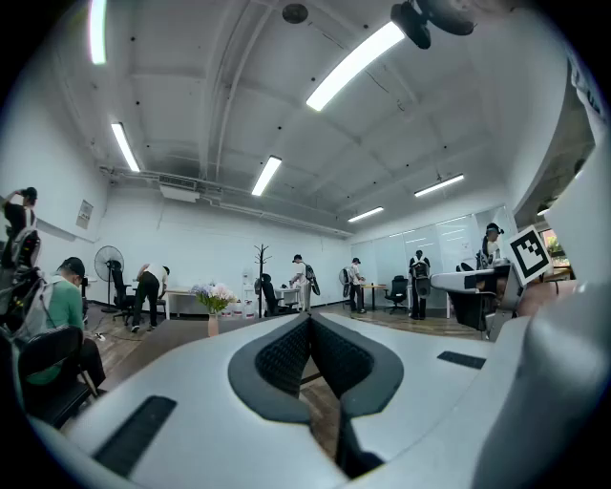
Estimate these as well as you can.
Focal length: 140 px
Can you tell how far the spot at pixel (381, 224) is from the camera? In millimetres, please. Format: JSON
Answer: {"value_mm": 4571}
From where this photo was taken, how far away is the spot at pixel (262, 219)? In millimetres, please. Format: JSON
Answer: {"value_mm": 3906}
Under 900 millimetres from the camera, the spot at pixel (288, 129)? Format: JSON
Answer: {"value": false}
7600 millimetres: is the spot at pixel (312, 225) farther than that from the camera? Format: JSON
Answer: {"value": false}
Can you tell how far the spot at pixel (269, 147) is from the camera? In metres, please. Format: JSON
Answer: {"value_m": 2.528}
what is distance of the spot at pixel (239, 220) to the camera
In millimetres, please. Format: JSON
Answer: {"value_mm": 3538}
